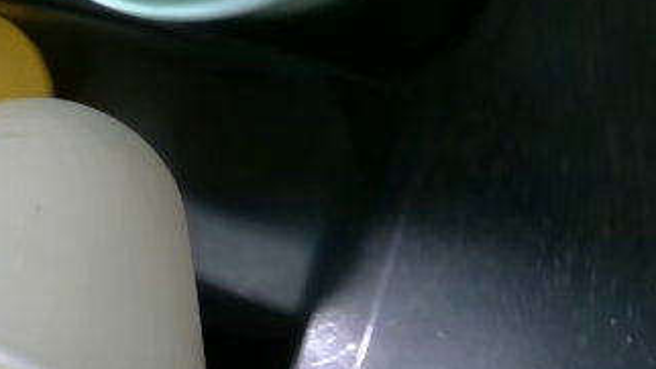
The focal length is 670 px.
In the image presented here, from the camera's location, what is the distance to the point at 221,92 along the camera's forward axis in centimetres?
18.3

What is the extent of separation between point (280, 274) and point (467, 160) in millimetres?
58

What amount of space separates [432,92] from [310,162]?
0.036 metres

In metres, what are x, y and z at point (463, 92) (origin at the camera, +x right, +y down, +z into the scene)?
(0.031, -0.022, 0.170)

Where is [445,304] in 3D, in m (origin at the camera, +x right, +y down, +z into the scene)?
(0.029, 0.031, 0.180)

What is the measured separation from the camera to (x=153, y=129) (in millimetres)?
188

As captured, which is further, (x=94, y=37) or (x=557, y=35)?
(x=94, y=37)

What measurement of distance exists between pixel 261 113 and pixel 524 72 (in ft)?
0.213

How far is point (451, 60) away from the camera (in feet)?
0.556

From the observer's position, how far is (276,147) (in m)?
0.183

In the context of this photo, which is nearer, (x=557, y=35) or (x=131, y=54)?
(x=557, y=35)

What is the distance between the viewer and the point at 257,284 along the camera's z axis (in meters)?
0.189

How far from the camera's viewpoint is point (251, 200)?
0.186 meters

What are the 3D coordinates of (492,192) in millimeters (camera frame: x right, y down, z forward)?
(39, 2, 173)

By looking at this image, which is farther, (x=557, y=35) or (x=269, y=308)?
(x=269, y=308)

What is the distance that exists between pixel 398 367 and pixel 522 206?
0.053m

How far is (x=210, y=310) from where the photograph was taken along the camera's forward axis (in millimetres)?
192

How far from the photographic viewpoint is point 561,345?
17.6 centimetres

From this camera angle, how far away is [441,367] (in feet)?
0.599

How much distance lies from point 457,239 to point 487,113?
32 millimetres

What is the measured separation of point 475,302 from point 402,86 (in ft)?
0.190
